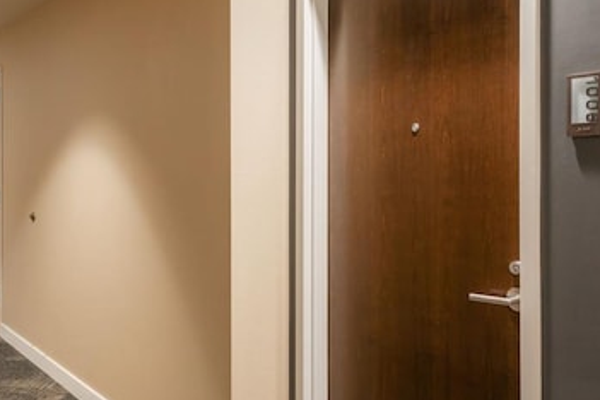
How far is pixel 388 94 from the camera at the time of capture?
7.43 feet

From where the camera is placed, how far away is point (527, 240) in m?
1.79

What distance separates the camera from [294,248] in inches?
99.7

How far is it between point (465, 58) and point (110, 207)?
1.91m

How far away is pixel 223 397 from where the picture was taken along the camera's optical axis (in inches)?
96.8

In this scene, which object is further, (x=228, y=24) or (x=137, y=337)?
(x=137, y=337)

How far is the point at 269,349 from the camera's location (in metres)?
2.52

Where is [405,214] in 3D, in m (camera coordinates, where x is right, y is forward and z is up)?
(0.35, 2.23, -0.05)

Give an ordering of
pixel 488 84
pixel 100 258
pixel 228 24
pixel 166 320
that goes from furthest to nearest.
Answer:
1. pixel 100 258
2. pixel 166 320
3. pixel 228 24
4. pixel 488 84

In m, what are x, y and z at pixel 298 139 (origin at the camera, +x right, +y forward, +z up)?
(-0.01, 2.49, 0.23)

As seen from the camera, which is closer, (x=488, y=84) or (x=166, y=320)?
(x=488, y=84)

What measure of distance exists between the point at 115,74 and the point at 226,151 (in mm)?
1059

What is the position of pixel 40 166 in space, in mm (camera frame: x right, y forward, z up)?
(-1651, 3967, 211)

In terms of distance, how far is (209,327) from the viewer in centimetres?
252

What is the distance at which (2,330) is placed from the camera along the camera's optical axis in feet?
15.3

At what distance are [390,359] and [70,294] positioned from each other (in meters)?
2.09

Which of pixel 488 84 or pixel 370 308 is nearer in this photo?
pixel 488 84

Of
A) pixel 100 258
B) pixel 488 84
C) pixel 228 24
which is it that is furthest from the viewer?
pixel 100 258

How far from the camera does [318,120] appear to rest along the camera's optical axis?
2.48 m

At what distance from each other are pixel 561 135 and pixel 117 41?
7.09 ft

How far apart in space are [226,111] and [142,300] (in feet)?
3.49

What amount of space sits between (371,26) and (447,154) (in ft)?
1.85

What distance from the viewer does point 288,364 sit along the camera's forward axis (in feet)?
8.47
